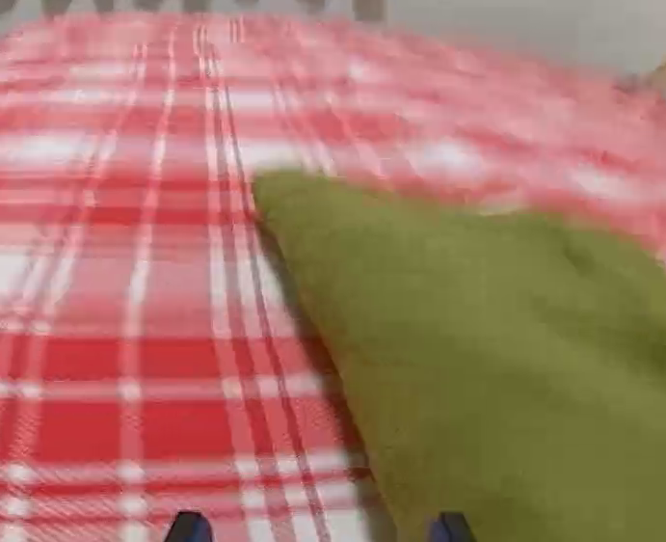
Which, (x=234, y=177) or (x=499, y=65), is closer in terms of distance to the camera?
(x=234, y=177)

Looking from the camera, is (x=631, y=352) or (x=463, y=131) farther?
(x=463, y=131)

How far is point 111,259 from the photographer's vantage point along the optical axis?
0.969 ft

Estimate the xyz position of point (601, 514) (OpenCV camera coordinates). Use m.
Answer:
(0.082, 0.070, 0.153)

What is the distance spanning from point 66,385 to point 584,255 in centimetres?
26.2

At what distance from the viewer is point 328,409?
228 mm

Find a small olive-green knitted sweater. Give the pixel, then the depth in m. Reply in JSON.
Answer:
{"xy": [535, 393], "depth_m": 0.193}

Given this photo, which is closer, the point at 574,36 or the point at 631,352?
the point at 631,352

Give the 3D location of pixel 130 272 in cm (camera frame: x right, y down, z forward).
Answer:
(-10.2, -0.1, 28.8)

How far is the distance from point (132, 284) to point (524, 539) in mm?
214

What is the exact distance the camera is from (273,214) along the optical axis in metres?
0.324

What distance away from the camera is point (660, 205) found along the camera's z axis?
555mm

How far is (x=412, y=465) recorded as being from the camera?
17.7 centimetres

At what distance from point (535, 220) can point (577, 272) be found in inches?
2.09

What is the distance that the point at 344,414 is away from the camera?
22.7 cm

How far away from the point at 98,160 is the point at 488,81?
747mm

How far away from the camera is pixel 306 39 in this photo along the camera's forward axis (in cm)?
104.5

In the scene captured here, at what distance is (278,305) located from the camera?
11.26 inches
